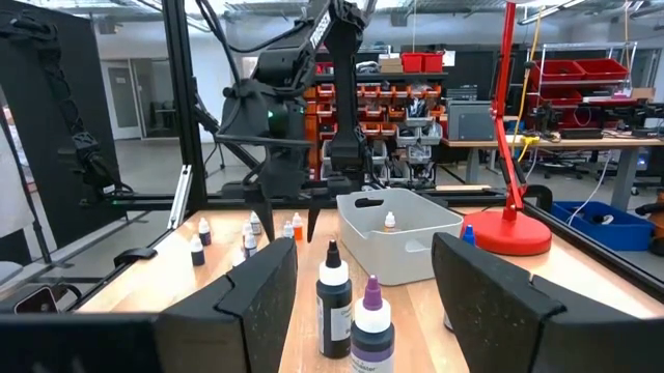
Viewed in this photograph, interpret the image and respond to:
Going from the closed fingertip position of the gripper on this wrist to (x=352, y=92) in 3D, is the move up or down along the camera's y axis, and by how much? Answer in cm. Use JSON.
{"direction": "up", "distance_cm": 21.2}

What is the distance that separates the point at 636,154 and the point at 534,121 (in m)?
0.749

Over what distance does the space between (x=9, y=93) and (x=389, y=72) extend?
2322 millimetres

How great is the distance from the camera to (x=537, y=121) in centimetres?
271.0

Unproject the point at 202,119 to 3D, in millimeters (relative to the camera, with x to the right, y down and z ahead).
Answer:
(-278, -145, 711)

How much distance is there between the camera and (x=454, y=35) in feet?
15.465

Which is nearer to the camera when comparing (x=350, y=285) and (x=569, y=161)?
(x=350, y=285)

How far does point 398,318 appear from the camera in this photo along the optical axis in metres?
0.389

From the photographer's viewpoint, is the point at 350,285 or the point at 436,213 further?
the point at 436,213

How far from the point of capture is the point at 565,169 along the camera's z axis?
426.9 centimetres

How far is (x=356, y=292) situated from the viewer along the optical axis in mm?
440

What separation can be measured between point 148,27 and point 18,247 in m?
3.855

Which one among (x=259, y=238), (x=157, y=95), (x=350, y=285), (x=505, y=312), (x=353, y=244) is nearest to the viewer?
(x=505, y=312)

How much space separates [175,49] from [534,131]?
2706mm

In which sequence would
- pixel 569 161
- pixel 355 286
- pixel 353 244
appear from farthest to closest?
1. pixel 569 161
2. pixel 353 244
3. pixel 355 286

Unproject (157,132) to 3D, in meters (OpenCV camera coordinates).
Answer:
(-2.674, -0.843, 5.054)

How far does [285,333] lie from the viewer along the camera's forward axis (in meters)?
0.089

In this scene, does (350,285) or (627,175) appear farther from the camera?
(627,175)

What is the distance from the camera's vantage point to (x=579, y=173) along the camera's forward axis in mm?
4169

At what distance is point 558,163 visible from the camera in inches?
173.04

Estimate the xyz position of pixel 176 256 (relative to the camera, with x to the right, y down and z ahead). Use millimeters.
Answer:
(-256, 113, 545)

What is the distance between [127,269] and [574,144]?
2636 mm

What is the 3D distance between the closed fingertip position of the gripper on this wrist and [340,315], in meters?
0.229

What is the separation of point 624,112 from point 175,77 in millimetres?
3699

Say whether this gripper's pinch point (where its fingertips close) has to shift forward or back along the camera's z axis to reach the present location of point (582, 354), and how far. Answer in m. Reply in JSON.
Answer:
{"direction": "back", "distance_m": 0.058}

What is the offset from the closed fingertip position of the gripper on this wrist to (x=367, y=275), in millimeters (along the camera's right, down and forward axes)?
(39, 107, 372)

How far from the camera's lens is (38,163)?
2.127 meters
